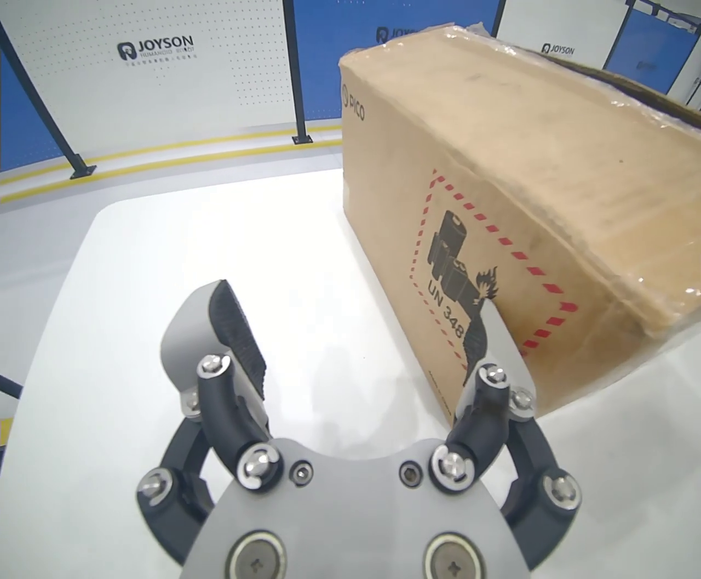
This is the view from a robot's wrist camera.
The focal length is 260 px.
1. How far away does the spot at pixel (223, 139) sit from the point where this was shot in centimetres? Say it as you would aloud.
One hundred eighty-one centimetres
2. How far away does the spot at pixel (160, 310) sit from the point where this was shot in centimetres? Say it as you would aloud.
Twenty-five centimetres
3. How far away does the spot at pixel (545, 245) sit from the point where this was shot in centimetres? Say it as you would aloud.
Nine centimetres
